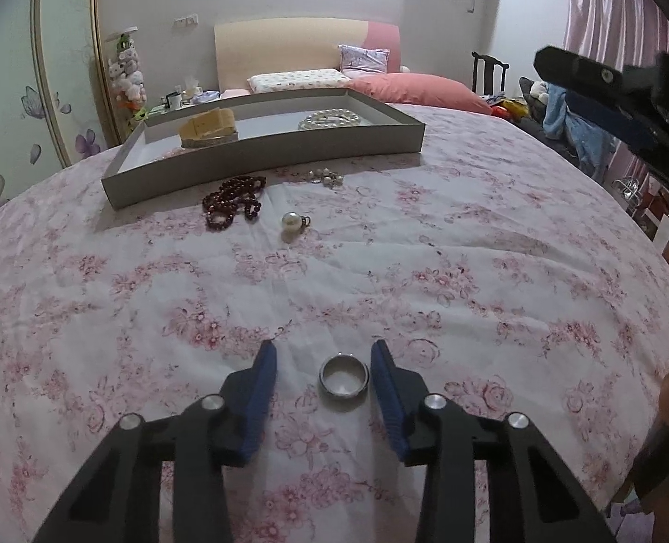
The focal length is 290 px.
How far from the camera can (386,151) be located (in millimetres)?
283

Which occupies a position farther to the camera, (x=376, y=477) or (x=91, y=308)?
(x=91, y=308)

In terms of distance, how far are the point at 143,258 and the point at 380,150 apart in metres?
0.24

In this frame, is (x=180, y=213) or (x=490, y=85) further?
(x=490, y=85)

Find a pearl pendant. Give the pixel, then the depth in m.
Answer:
[292,221], 0.185 m

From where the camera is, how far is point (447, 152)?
31.3 cm

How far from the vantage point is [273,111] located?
377mm

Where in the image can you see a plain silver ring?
(343, 376)

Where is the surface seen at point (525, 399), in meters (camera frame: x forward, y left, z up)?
(0.113, -0.100, -0.065)

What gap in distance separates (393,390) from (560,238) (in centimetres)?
24.6

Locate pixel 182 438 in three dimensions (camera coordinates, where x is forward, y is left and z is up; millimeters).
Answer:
(57, 39, -43)

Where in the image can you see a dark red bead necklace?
(233,201)

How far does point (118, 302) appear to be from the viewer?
0.14 meters

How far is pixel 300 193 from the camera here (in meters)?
0.22

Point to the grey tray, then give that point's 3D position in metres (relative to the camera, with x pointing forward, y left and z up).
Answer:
(279,150), at (0.240, 0.049, 0.110)

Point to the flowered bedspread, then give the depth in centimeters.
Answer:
(466, 274), 17.2 centimeters

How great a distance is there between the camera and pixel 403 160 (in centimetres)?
28.1

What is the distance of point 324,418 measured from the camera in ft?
0.36

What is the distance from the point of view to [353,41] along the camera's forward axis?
174.2cm

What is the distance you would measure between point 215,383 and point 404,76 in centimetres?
153.0

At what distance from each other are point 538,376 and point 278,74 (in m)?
2.22

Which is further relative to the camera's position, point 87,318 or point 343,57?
point 343,57
